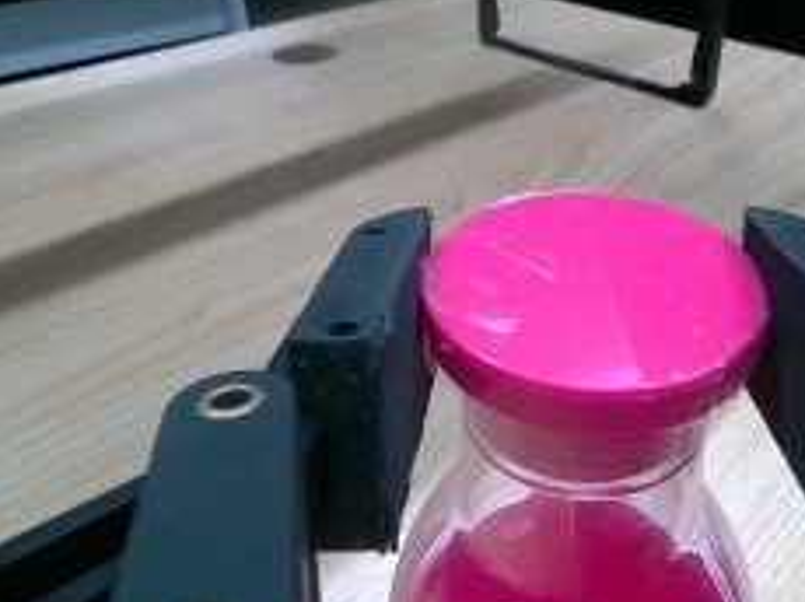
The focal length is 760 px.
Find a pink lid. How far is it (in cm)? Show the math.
Pixel: (596, 302)
Endpoints: (428, 313), (768, 313)
Size in the image = 768 - 428 = 340 px
True size ≈ 3.5 cm
Depth = focal length * true size / size in the image = 760 * 3.5 / 340 = 7.8 cm
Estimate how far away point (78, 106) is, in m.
0.476
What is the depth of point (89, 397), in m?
0.251
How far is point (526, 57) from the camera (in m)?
0.560
